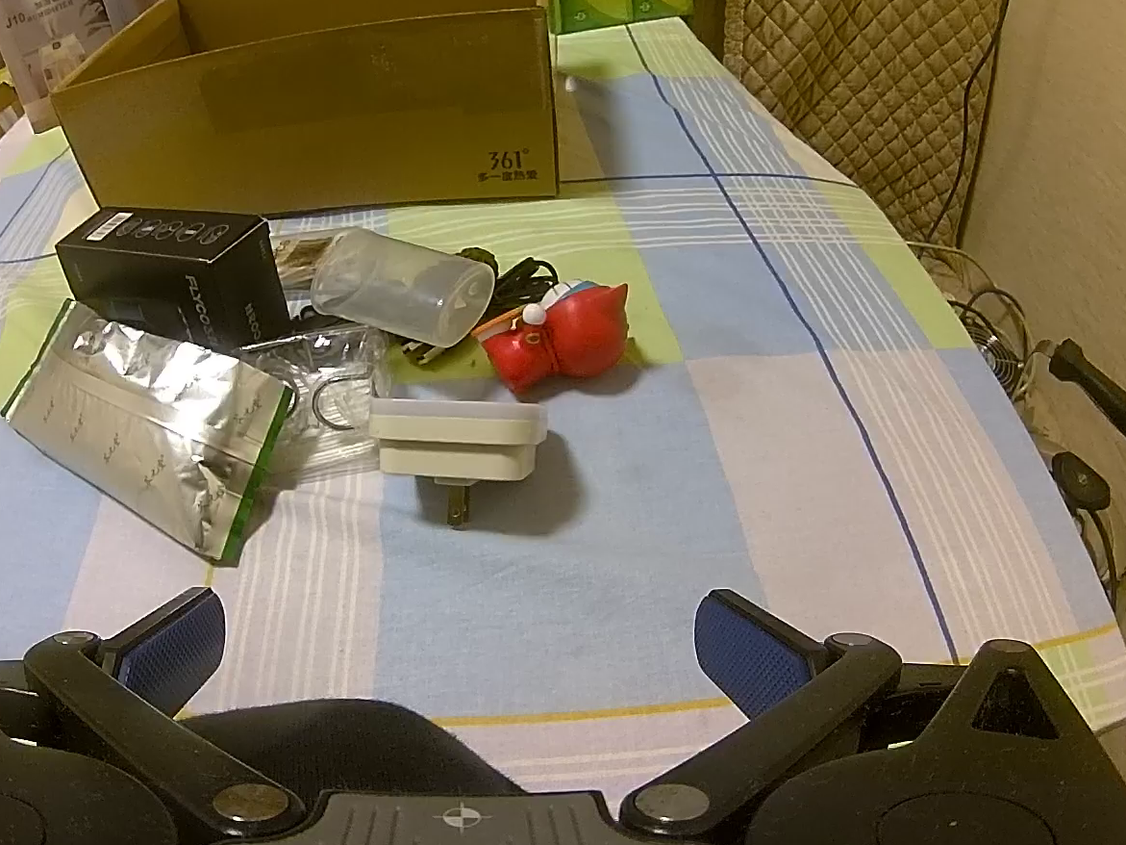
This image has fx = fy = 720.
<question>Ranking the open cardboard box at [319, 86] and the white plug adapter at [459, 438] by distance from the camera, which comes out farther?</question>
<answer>It's the open cardboard box.</answer>
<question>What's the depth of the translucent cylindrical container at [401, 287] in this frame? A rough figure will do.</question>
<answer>Roughly 32 centimeters.</answer>
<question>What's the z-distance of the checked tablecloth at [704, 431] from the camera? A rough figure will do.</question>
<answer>The camera is 31 centimeters from the checked tablecloth at [704, 431].</answer>
